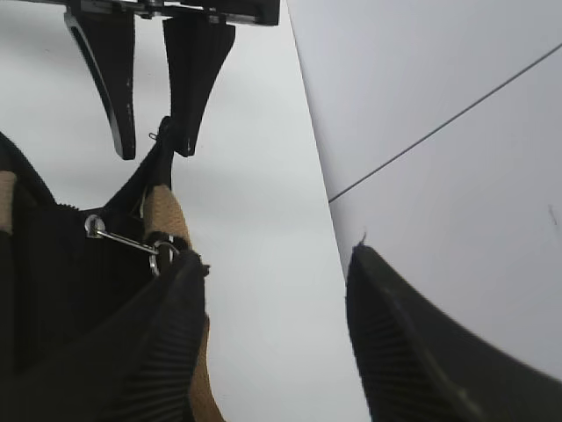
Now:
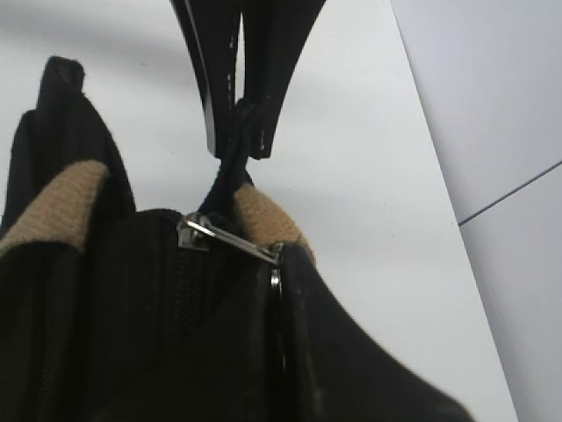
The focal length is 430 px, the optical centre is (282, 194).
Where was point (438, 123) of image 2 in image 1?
[321, 114]
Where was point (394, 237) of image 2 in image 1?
[275, 210]
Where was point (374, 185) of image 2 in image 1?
[261, 167]
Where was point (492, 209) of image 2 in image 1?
[354, 189]
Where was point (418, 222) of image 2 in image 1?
[295, 198]
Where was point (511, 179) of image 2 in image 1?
[368, 165]
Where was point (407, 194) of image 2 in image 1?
[288, 175]
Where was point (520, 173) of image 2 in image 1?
[374, 161]
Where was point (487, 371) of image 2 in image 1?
[338, 313]
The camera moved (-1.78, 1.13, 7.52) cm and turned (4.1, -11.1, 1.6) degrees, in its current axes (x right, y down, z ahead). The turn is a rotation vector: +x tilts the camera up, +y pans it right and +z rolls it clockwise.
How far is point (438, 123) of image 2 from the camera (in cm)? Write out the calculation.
Same point in image 1: (321, 114)
Lens distortion: small
Without the rotation = (321, 114) rotated by (-4.1, 11.1, -1.6) degrees = (405, 141)
Shift in x = 405 - 438 = -33 px
Pixels from centre = 405 - 282 = 123 px
Depth = (focal length * move right - pixels from centre * move ahead) / shift = (430 * (-1.78) - 123 * 7.52) / (-33) = (-765.4 - 924.96) / (-33) = -1690.36 / (-33) = 51.2 cm
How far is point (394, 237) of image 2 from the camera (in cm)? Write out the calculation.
Same point in image 1: (275, 210)
Lens distortion: small
Without the rotation = (275, 210) rotated by (-4.1, 11.1, -1.6) degrees = (360, 241)
Shift in x = 360 - 394 = -34 px
Pixels from centre = 360 - 282 = 78 px
Depth = (focal length * move right - pixels from centre * move ahead) / shift = (430 * (-1.78) - 78 * 7.52) / (-34) = (-765.4 - 586.56) / (-34) = -1351.96 / (-34) = 39.8 cm
